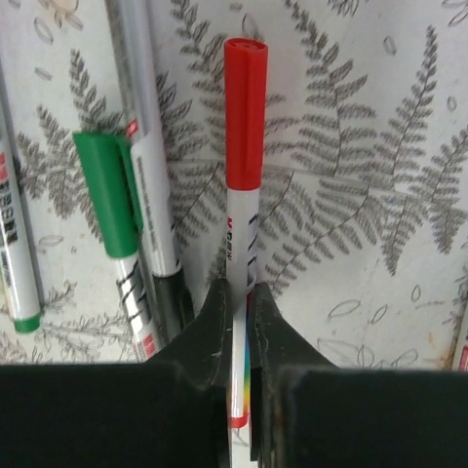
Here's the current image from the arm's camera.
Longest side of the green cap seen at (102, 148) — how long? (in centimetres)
4.0
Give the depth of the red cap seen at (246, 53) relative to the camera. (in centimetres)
10.9
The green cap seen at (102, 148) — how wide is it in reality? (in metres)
0.014
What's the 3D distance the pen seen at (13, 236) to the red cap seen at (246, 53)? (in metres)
0.097
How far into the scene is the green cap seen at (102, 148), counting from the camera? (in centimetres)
12.6
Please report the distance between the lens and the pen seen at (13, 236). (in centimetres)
14.1
